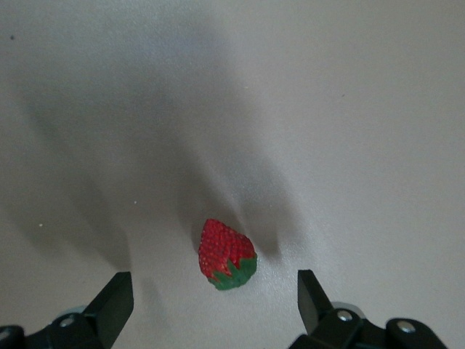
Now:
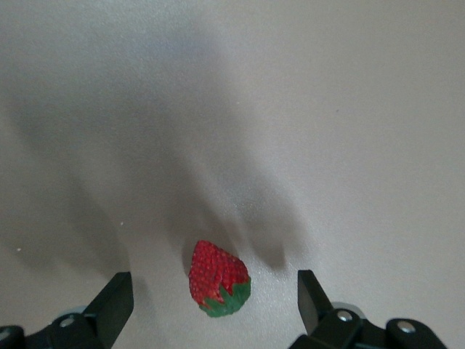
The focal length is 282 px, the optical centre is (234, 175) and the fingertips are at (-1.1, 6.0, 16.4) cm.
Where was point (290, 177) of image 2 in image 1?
[296, 160]
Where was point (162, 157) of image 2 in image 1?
[174, 139]
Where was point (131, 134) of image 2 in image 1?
[143, 117]
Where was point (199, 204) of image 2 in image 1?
[208, 185]
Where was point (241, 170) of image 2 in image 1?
[248, 152]
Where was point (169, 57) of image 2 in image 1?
[180, 42]
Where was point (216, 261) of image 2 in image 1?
[224, 238]
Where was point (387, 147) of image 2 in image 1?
[392, 132]
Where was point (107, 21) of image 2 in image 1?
[120, 7]
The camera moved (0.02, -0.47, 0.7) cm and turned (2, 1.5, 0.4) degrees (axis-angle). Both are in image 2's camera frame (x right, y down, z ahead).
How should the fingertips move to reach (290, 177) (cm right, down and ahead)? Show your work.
In image 1: (296, 160)
Lens distortion: small
Without the rotation = (296, 160) rotated by (-2, -1.5, -0.4) degrees = (288, 170)
Disparity in y = 170 − 177 = -7 px, too small to triangulate
Depth by eye ≈ 16.5 cm
Right of the camera = (x − centre x) × depth / focal length = (290 − 234) × 16.5 / 282 = 3.3 cm
Down from the camera = (y − centre y) × depth / focal length = (177 − 175) × 16.5 / 282 = 0.1 cm
From the fingertips = (right, down, depth) − fingertips = (3.3, 0.1, 16.5) − (-1.1, 6.0, 16.4) = (4.4, -5.9, 0.1) cm
Between the fingers? no
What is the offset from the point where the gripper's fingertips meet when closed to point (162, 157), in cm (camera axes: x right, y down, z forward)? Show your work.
In image 1: (174, 139)
Lens distortion: small
Without the rotation = (174, 139) rotated by (-2, -1.5, -0.4) degrees = (166, 149)
Disparity in y = 149 − 157 = -8 px, too small to triangulate
Depth by eye ≈ 15.5 cm
Right of the camera = (x − centre x) × depth / focal length = (162 − 234) × 15.5 / 282 = -4.0 cm
Down from the camera = (y − centre y) × depth / focal length = (157 − 175) × 15.5 / 282 = -1.0 cm
From the fingertips = (right, down, depth) − fingertips = (-4.0, -1.0, 15.5) − (-1.1, 6.0, 16.4) = (-2.9, -7.0, -0.9) cm
Between the fingers? no
